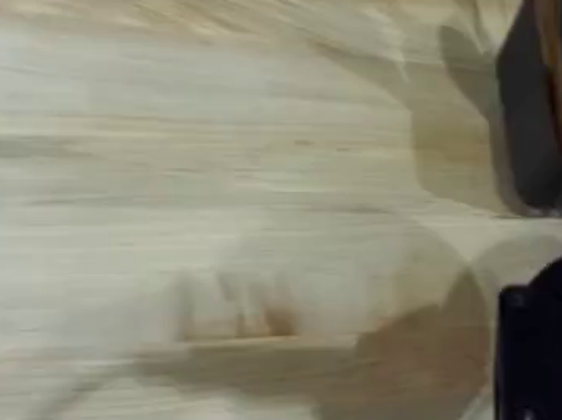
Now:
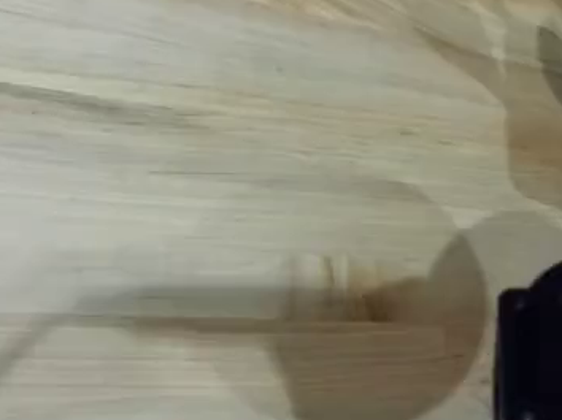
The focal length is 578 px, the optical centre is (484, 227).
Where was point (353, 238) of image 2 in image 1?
[250, 252]
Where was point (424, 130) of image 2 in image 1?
[323, 138]
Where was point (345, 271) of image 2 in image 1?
[245, 287]
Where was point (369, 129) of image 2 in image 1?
[262, 142]
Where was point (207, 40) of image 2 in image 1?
[84, 68]
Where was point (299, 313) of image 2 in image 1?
[193, 333]
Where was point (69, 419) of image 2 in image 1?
out of view
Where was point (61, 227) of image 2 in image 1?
out of view
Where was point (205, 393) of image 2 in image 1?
out of view
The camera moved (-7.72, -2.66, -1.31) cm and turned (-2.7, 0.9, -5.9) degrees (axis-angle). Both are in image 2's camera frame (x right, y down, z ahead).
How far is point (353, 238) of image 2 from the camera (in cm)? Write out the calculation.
In image 1: (250, 252)
Lens distortion: small
Without the rotation = (250, 252) rotated by (2.7, -0.9, 5.9) degrees = (239, 200)
Parallax in x = 239 − 353 = -114 px
Pixels from centre = 239 − 484 = -245 px
Depth = (focal length × move right − pixels from centre × move ahead) ÷ parallax = (578 × (-7.72) − (-245) × (-1.31)) ÷ (-114) = (-4462.16 − 320.95) ÷ (-114) = -4783.11 ÷ (-114) = 42.0 cm
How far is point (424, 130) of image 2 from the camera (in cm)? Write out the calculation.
In image 1: (323, 138)
Lens distortion: small
Without the rotation = (323, 138) rotated by (2.7, -0.9, 5.9) degrees = (323, 93)
Parallax in x = 323 − 424 = -101 px
Pixels from centre = 323 − 484 = -161 px
Depth = (focal length × move right − pixels from centre × move ahead) ÷ parallax = (578 × (-7.72) − (-161) × (-1.31)) ÷ (-101) = (-4462.16 − 210.91) ÷ (-101) = -4673.07 ÷ (-101) = 46.3 cm
